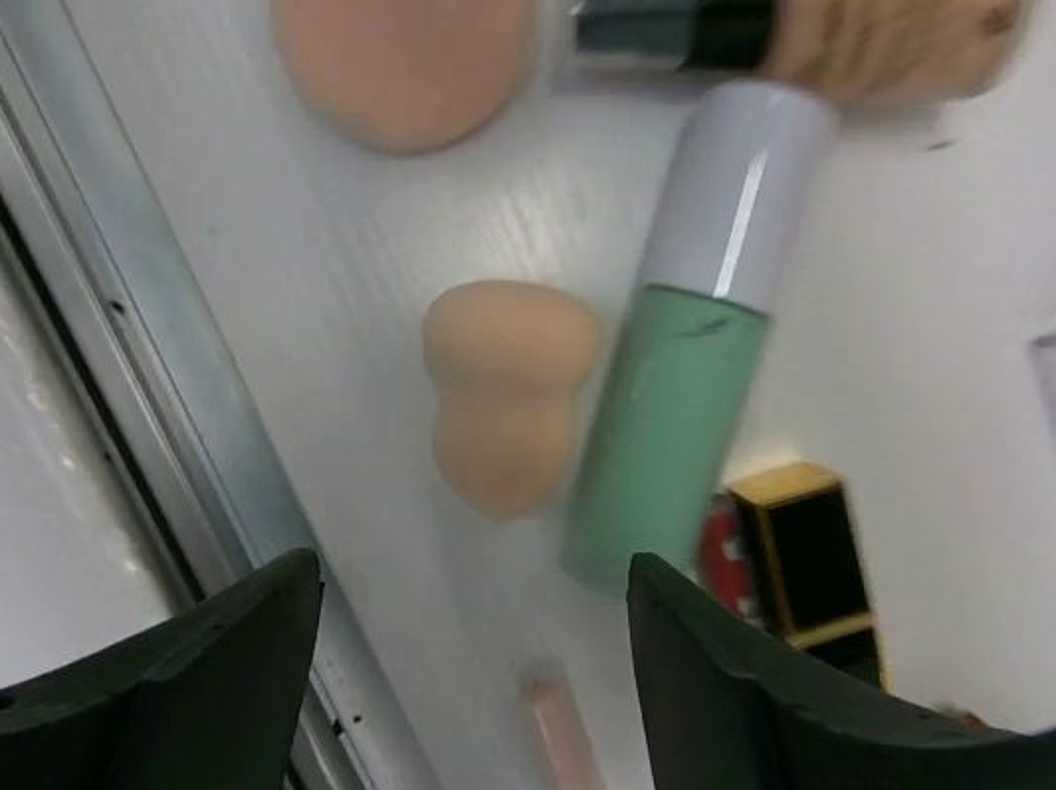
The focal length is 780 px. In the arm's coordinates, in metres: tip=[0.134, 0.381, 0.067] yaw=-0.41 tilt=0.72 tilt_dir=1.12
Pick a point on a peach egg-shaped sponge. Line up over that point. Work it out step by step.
Peach egg-shaped sponge: pixel (508, 406)
Spot straight below the gripper: (473, 510)
Offset right in the image: about 0.008 m
Offset up in the image: about 0.027 m
Image right, in the arm's axes = (cos(yaw), sin(yaw)) = (cos(-0.41), sin(-0.41)) = (0.917, -0.399)
Image up, in the arm's axes = (-sin(yaw), cos(yaw)) = (0.399, 0.917)
Move = offset right * image right + offset up * image up = 0.008 * (0.917, -0.399) + 0.027 * (0.399, 0.917) = (0.018, 0.022) m
Goal = tip + move = (0.134, 0.381) + (0.018, 0.022) = (0.152, 0.403) m
Length of the move = sqrt(0.018^2 + 0.022^2) = 0.028 m
Already lined up (within 0.02 m)? 0.028 >= 0.02, so no
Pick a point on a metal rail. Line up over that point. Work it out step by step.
Metal rail: pixel (149, 396)
Spot straight below the gripper: (473, 510)
Offset right in the image: about -0.084 m
Offset up in the image: about 0.029 m
Image right, in the arm's axes = (cos(yaw), sin(yaw)) = (cos(-0.41), sin(-0.41)) = (0.917, -0.399)
Image up, in the arm's axes = (-sin(yaw), cos(yaw)) = (0.399, 0.917)
Move = offset right * image right + offset up * image up = -0.084 * (0.917, -0.399) + 0.029 * (0.399, 0.917) = (-0.065, 0.060) m
Goal = tip + move = (0.134, 0.381) + (-0.065, 0.060) = (0.069, 0.441) m
Length of the move = sqrt((-0.065)^2 + 0.060^2) = 0.088 m
Already lined up (within 0.02 m)? 0.088 >= 0.02, so no
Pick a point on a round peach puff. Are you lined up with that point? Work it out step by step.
Round peach puff: pixel (407, 60)
Spot straight below the gripper: (473, 510)
Offset right in the image: about -0.015 m
Offset up in the image: about 0.107 m
Image right, in the arm's axes = (cos(yaw), sin(yaw)) = (cos(-0.41), sin(-0.41)) = (0.917, -0.399)
Image up, in the arm's axes = (-sin(yaw), cos(yaw)) = (0.399, 0.917)
Move = offset right * image right + offset up * image up = -0.015 * (0.917, -0.399) + 0.107 * (0.399, 0.917) = (0.029, 0.104) m
Goal = tip + move = (0.134, 0.381) + (0.029, 0.104) = (0.163, 0.485) m
Length of the move = sqrt(0.029^2 + 0.104^2) = 0.108 m
Lined up (within 0.02 m)? 0.108 >= 0.02, so no
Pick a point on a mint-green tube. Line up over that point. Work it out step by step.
Mint-green tube: pixel (692, 379)
Spot straight below the gripper: (473, 510)
Offset right in the image: about 0.049 m
Offset up in the image: about 0.035 m
Image right, in the arm's axes = (cos(yaw), sin(yaw)) = (cos(-0.41), sin(-0.41)) = (0.917, -0.399)
Image up, in the arm's axes = (-sin(yaw), cos(yaw)) = (0.399, 0.917)
Move = offset right * image right + offset up * image up = 0.049 * (0.917, -0.399) + 0.035 * (0.399, 0.917) = (0.059, 0.013) m
Goal = tip + move = (0.134, 0.381) + (0.059, 0.013) = (0.193, 0.394) m
Length of the move = sqrt(0.059^2 + 0.013^2) = 0.060 m
Already lined up (within 0.02 m)? 0.060 >= 0.02, so no
